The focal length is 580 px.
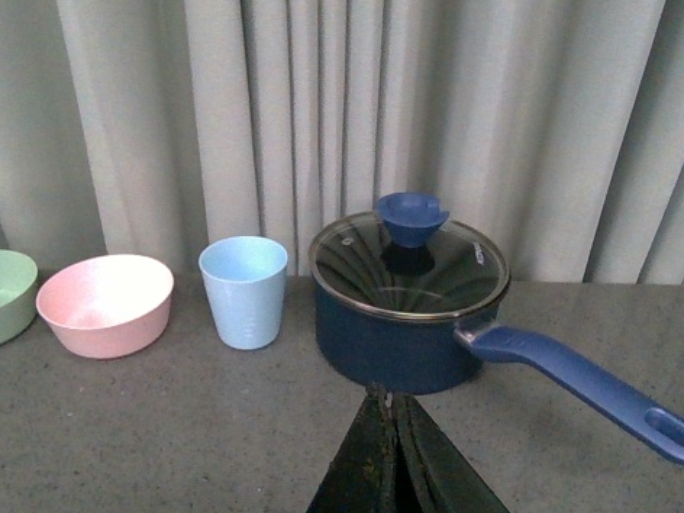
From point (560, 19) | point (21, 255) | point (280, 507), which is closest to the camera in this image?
point (280, 507)

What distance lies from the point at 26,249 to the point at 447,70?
0.468 meters

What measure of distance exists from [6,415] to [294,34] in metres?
0.383

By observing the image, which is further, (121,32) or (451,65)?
(451,65)

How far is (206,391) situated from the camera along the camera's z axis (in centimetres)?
46.8

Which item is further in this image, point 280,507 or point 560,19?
point 560,19

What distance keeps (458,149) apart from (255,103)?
198 millimetres

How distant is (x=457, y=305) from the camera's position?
436mm

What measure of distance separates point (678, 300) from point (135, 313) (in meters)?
0.561

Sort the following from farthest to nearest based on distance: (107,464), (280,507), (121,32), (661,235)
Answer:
(661,235) → (121,32) → (107,464) → (280,507)

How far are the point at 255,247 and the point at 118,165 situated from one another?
154 mm

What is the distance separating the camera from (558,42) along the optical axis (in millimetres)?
537

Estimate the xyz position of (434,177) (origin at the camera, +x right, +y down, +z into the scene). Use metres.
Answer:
(0.094, -0.080, 0.596)

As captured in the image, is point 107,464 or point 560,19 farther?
point 560,19

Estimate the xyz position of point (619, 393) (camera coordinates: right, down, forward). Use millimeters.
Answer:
(163, 81, 337)

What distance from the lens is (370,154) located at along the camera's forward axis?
1.781ft

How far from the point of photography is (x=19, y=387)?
464 millimetres

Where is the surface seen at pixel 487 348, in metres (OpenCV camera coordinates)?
(0.102, 0.065, 0.406)

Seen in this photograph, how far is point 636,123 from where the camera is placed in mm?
551

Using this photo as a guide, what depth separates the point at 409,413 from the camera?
0.089 metres

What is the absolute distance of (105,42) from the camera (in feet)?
1.591

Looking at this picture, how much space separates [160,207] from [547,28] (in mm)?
404

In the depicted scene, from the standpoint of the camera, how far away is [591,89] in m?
0.523
